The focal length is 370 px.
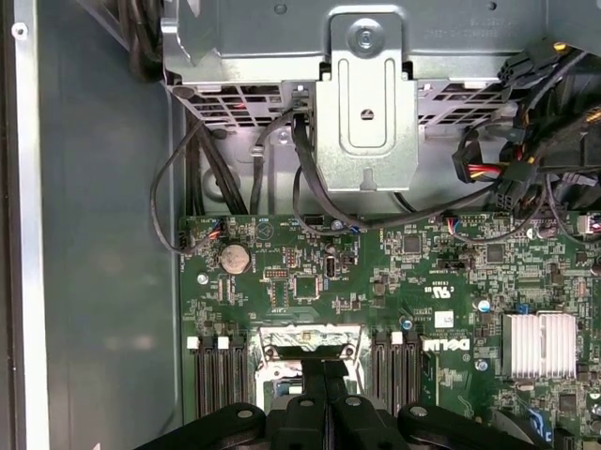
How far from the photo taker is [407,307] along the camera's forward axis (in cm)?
25.9

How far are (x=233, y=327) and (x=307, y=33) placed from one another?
0.190 meters

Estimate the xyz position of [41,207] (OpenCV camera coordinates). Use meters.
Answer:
(-0.079, -0.007, 0.112)

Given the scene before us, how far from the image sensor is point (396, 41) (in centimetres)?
17.5

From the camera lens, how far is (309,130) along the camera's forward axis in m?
0.196

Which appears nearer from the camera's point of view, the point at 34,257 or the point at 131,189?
the point at 34,257

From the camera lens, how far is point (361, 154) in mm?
176

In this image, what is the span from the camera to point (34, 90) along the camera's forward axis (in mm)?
111

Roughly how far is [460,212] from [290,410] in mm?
204

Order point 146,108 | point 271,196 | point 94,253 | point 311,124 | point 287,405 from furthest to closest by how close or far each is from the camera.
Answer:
point 271,196 > point 146,108 > point 311,124 > point 94,253 > point 287,405

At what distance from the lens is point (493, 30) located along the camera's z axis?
17.4 cm

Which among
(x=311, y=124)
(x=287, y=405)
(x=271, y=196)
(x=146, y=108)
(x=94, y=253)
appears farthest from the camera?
(x=271, y=196)

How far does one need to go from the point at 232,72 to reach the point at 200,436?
154mm

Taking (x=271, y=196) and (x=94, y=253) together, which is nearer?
(x=94, y=253)

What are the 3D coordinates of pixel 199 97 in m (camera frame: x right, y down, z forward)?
(-0.055, -0.072, 0.201)

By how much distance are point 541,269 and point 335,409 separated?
0.217m

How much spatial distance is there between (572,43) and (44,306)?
0.223m

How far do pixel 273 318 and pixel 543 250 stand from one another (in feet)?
0.639

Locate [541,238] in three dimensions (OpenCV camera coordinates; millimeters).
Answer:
(169, 6, 257)

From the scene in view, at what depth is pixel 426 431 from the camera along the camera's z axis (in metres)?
0.102

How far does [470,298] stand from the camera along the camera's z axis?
25.9 cm

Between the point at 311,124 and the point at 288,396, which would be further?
the point at 311,124

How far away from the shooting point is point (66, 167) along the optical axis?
14.1cm
